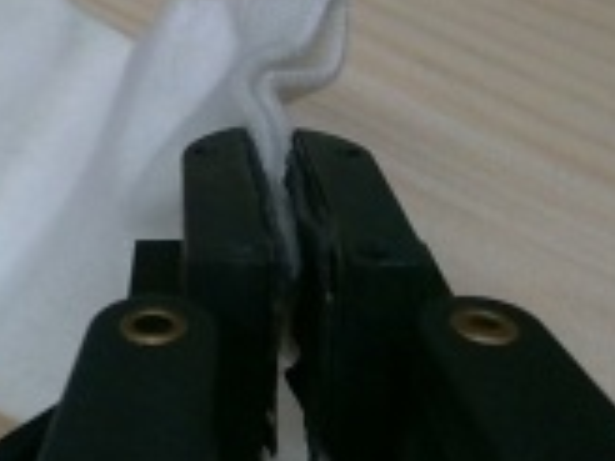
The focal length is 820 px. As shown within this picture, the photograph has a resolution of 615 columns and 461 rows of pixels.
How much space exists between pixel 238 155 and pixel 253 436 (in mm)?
34

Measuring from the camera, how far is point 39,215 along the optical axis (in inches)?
6.17

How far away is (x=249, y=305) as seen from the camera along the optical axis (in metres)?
0.08

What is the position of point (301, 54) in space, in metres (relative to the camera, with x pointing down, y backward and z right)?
(-0.028, -0.126, -0.001)

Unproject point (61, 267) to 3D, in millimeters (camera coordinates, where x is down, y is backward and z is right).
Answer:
(7, -148, -46)

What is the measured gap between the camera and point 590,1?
195mm

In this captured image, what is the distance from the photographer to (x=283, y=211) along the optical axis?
99mm

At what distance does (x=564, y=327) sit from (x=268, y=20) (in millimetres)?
81

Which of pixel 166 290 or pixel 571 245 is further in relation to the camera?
pixel 571 245

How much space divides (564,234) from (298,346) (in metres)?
0.09

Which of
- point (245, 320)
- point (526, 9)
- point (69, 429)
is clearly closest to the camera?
point (69, 429)

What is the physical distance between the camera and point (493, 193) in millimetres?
173

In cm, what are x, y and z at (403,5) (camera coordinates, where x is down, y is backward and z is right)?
(-5.3, -19.2, 2.2)

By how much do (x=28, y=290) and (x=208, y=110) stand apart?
52mm

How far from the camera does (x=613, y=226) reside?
0.17 m

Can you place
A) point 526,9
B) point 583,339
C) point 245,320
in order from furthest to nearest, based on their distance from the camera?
point 526,9
point 583,339
point 245,320

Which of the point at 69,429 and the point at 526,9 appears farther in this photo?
the point at 526,9

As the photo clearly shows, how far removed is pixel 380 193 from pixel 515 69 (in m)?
0.11

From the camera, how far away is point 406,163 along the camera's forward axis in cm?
17.4

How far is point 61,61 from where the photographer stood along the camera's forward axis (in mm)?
164

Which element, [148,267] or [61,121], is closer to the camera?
[148,267]

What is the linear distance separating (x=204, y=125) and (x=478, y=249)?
6.7cm

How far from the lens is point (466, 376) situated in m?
0.07
